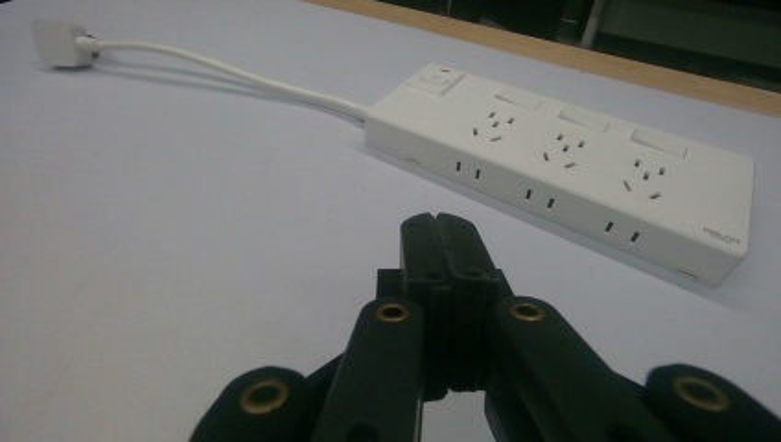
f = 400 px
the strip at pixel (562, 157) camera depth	22.2 cm
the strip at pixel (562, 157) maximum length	20.9 cm
